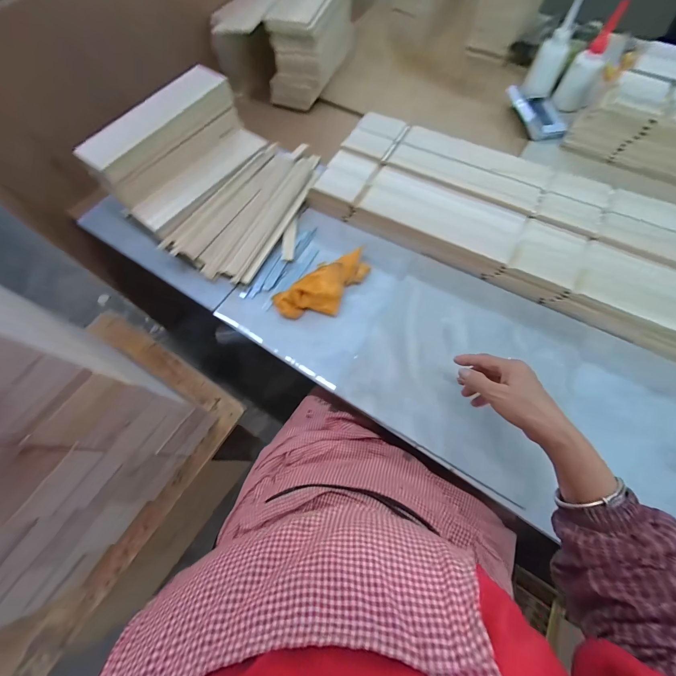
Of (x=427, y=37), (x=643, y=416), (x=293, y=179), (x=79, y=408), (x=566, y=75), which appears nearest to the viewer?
(x=79, y=408)

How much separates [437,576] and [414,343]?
1.134 feet

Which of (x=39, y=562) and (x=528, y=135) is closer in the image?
(x=39, y=562)

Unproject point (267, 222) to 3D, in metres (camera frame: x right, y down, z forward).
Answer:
(-0.135, -0.222, 0.587)

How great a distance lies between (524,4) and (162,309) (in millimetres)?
1418

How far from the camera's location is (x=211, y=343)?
1.449 meters

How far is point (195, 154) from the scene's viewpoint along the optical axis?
1.897 ft

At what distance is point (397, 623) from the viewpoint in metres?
0.167

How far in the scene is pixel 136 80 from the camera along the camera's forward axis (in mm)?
716

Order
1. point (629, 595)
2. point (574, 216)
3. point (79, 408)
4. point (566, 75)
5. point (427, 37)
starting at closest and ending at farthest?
point (629, 595), point (79, 408), point (574, 216), point (566, 75), point (427, 37)

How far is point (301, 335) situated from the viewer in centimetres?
52.9

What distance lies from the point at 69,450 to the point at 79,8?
0.781 meters

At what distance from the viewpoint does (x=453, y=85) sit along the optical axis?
0.834 meters

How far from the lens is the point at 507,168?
565 mm

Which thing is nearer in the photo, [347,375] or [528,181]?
[347,375]

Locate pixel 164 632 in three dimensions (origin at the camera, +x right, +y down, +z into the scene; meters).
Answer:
(-0.107, 0.182, 0.189)

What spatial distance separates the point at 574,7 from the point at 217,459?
128.0 cm

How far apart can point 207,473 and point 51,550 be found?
35.0 centimetres

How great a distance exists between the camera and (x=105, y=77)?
2.181 ft

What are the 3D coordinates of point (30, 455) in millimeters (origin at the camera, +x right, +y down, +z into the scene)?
(-353, 136, 352)

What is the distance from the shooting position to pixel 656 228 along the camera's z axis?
0.481 m

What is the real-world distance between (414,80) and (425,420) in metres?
0.927

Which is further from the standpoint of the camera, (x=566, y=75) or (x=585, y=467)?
(x=566, y=75)
